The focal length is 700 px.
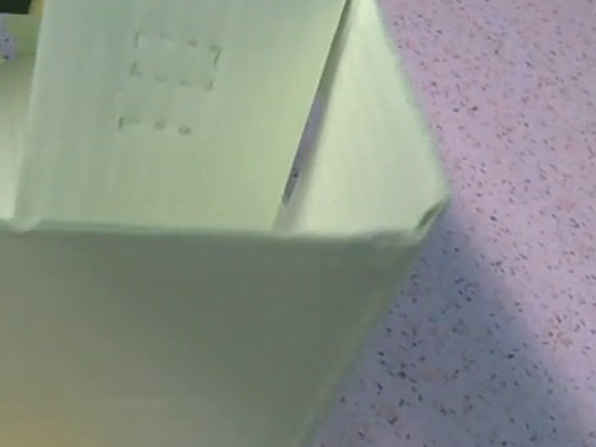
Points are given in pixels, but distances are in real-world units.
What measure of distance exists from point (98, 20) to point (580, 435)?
0.253 m

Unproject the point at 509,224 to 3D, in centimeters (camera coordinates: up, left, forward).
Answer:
(-0.1, -10.2, 33.7)

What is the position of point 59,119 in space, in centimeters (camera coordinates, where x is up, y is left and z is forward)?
(1.3, 2.9, 8.7)

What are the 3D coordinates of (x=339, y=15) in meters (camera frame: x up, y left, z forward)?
(0.025, -0.005, 0.089)

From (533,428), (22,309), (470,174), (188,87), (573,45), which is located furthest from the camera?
(573,45)

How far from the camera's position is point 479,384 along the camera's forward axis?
0.897ft

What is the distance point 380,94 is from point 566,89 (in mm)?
374

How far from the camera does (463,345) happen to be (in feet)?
0.933

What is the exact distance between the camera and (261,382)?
0.073 meters

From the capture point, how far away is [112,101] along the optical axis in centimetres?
8.7

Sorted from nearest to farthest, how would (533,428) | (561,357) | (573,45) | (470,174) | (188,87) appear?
(188,87)
(533,428)
(561,357)
(470,174)
(573,45)

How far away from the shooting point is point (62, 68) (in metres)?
0.083

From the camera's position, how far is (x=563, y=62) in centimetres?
43.8

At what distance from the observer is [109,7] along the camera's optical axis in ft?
0.268

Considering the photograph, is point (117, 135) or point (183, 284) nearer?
point (183, 284)

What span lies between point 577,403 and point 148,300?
0.259 m

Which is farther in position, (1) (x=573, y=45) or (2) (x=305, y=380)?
(1) (x=573, y=45)

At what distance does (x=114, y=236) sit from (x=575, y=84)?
42.1 centimetres

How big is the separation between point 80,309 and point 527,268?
288mm

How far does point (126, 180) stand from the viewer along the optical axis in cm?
9.3

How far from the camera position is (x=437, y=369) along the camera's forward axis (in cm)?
27.4

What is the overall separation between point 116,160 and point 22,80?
0.479 feet

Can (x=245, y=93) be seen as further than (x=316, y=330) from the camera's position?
Yes
